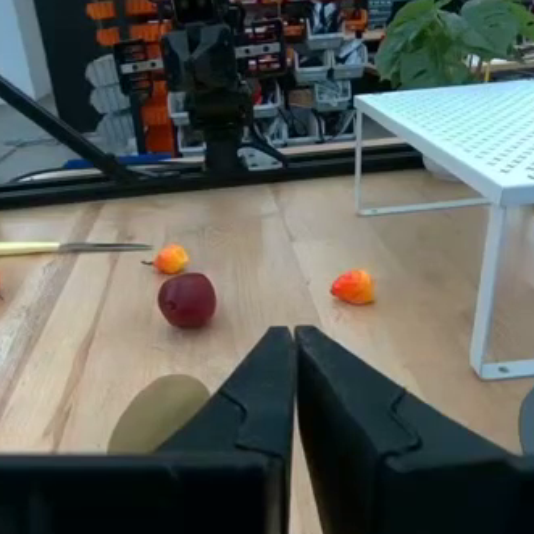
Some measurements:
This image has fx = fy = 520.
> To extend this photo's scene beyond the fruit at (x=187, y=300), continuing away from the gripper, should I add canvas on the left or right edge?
left
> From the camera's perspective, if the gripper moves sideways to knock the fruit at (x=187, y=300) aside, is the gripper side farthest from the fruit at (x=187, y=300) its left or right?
right
